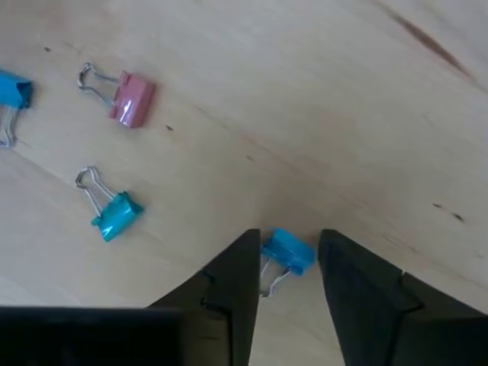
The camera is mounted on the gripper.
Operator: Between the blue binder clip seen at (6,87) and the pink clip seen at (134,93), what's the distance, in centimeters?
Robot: Roughly 3.8 centimeters
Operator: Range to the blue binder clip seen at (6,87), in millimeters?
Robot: Roughly 92 millimeters
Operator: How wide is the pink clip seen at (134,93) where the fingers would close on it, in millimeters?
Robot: Roughly 10 millimeters
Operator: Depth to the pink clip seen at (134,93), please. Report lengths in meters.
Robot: Roughly 0.090 meters
